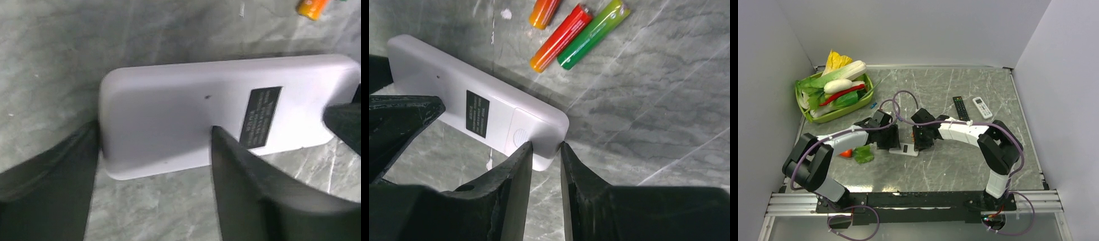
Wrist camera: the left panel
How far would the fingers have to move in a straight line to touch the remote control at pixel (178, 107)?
0.018m

